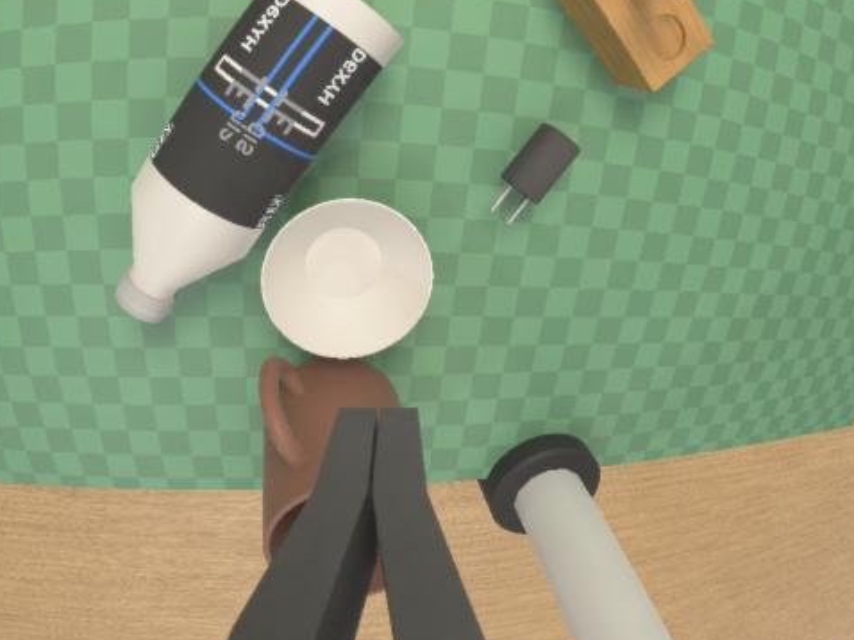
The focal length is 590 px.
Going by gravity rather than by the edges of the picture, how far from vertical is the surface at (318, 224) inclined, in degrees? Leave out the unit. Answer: 42
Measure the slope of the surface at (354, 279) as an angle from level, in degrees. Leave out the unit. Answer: 0
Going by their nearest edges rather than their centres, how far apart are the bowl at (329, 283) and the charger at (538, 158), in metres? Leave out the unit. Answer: 0.043
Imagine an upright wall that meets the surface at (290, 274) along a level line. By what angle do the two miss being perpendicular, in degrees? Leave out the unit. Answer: 48
